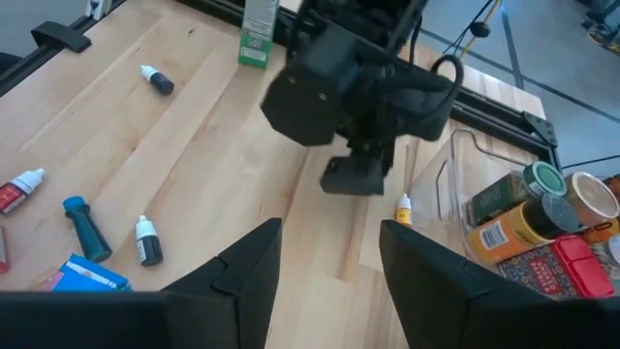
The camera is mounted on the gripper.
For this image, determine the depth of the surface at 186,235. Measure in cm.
~31.5 cm.
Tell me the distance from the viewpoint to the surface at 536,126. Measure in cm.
~55.6 cm.
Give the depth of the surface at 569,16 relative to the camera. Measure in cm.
~353.9 cm.
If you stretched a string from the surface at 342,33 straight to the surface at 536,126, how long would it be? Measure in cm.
~50.8 cm.
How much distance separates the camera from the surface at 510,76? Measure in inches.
~97.7 in.
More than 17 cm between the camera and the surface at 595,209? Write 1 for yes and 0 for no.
1
